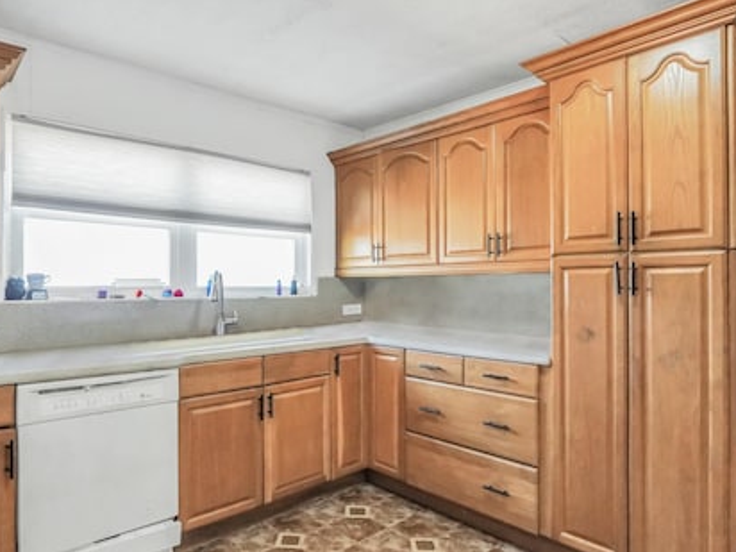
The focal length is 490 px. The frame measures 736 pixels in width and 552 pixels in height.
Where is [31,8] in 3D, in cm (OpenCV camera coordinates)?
(-153, -122, 214)

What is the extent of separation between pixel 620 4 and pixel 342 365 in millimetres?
2289

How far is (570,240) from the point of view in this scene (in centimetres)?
228

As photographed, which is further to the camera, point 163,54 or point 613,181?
point 163,54

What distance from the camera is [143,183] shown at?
285 centimetres

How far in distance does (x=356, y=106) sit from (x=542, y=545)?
2881mm

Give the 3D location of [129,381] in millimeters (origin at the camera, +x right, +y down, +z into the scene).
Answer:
(-1041, 459, 2074)

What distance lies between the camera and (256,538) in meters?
2.47

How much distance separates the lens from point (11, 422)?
5.80 ft

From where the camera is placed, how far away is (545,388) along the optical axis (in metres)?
2.39

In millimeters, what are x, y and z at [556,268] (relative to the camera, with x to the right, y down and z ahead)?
(852, -32, 2329)

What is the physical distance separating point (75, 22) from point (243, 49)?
802 mm

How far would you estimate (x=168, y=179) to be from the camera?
295 centimetres

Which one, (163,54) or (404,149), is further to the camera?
(404,149)

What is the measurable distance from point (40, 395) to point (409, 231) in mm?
2293

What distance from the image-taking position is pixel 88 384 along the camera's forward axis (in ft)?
6.41

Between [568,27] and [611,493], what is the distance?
2.16 meters

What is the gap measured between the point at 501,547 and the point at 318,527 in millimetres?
922

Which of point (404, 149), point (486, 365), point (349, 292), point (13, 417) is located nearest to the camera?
point (13, 417)

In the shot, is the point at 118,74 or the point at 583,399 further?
the point at 118,74

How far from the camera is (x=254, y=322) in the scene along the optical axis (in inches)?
130

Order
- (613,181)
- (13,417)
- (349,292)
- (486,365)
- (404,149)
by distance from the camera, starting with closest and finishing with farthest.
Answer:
(13,417)
(613,181)
(486,365)
(404,149)
(349,292)

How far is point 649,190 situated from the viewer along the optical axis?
205 cm
